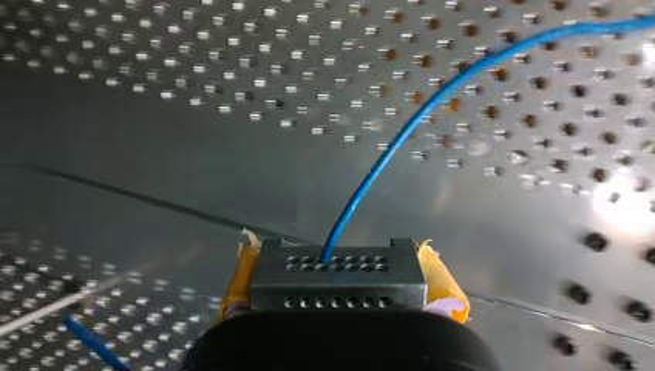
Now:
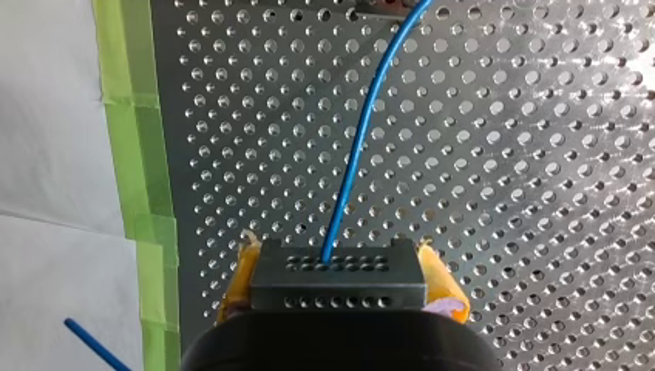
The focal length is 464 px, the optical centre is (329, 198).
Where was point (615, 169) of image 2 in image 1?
out of view
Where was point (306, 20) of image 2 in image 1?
out of view
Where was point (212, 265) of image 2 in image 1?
out of view
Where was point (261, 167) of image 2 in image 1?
out of view
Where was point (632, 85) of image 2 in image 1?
out of view
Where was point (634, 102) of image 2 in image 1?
out of view
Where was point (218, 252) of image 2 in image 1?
out of view
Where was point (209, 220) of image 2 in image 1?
out of view
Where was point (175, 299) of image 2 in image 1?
out of view
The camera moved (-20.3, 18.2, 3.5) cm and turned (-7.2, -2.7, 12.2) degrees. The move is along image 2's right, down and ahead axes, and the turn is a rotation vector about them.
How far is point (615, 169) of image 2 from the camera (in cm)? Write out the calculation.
In image 1: out of view, so can't triangulate
Depth by eye ≈ 31.3 cm
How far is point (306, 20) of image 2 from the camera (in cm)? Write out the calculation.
In image 1: out of view, so can't triangulate
Depth by eye ≈ 32.6 cm
